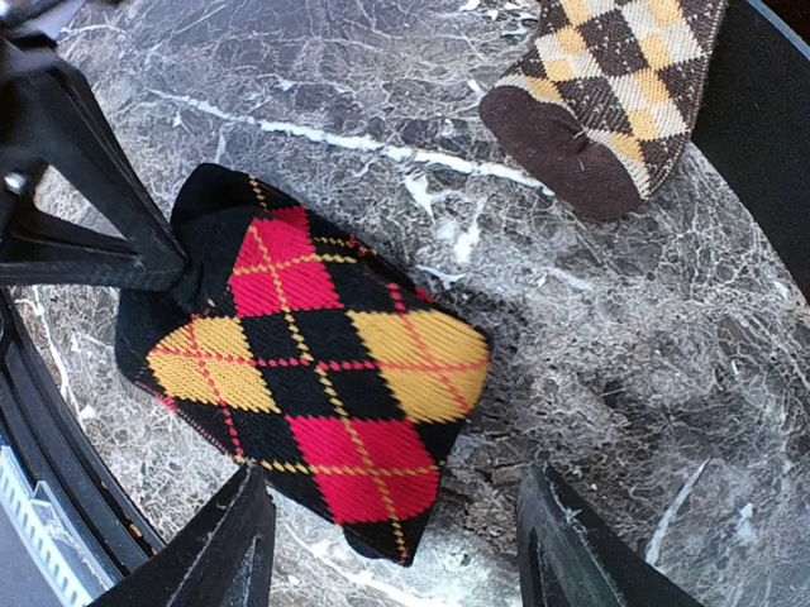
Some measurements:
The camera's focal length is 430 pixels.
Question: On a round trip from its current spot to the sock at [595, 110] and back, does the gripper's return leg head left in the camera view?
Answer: yes

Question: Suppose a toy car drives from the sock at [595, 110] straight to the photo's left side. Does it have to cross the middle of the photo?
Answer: yes

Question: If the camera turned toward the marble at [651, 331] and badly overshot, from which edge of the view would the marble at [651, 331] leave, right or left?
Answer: left

